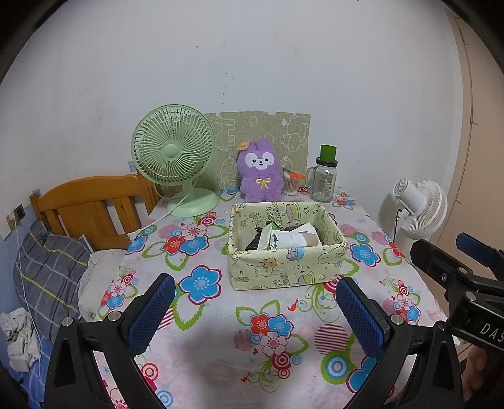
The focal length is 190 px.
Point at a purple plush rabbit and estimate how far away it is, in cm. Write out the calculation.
Pixel: (259, 171)
Opposite edges: (241, 174), (280, 168)
Apparent span = sqrt((280 - 241)^2 + (174 - 168)^2) = 39 px
True span: about 12.5 cm
Distance from the camera = focal length * true span / apparent span = 190 * 12.5 / 39 = 60.9 cm
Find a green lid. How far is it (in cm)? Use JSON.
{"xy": [328, 153], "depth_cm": 54.4}
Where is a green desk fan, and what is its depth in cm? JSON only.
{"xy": [175, 159], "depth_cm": 42.0}
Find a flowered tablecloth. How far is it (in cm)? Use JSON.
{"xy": [201, 352], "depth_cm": 23.2}
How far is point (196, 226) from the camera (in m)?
0.511
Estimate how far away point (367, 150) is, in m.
0.670
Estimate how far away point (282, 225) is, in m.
0.432
